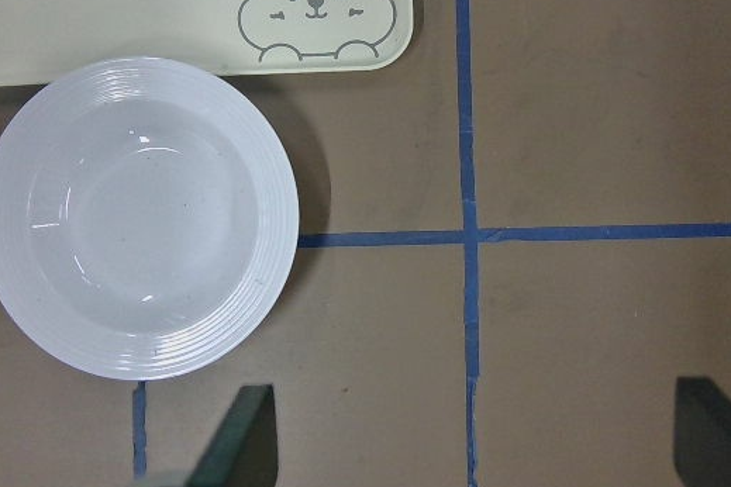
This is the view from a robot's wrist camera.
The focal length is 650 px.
Is the target, the empty white round plate near 19,231, left or right of where the fingers are?
left
How far ahead, along the approach direction, is the empty white round plate near 19,231 from the gripper fingers? I need it in inches.
11.6 inches
